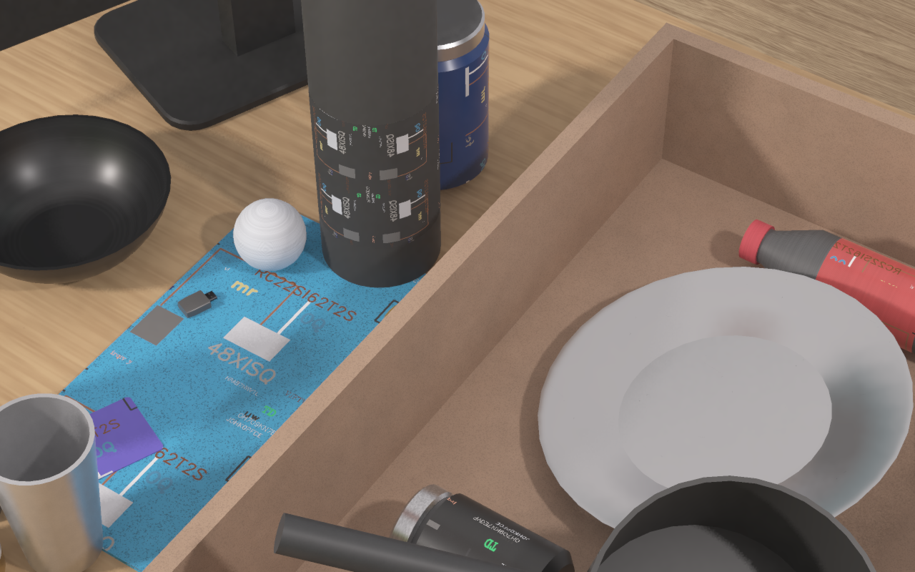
[request] the depth at the surface at <805, 63>, in m? No need to be exact. Format: JSON
[reply] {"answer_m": 2.8}
[request] From the camera, how far is the bottle at <840, 272>, in m? No need to be exact. Format: JSON
[reply] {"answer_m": 1.3}
[request] distance from camera to the ball at <269, 234>, in m? No need to be exact. Format: JSON
[reply] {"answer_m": 1.3}
[request] I need the actual distance from the ball at <269, 234> to the surface at <15, 247>, not the on-screen one. (Unit: m) No need to be exact. Format: JSON
[reply] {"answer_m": 0.2}
[request] What's the depth of the plate at <725, 392> in this frame, in m? No need to be exact. Format: JSON
[reply] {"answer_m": 1.2}
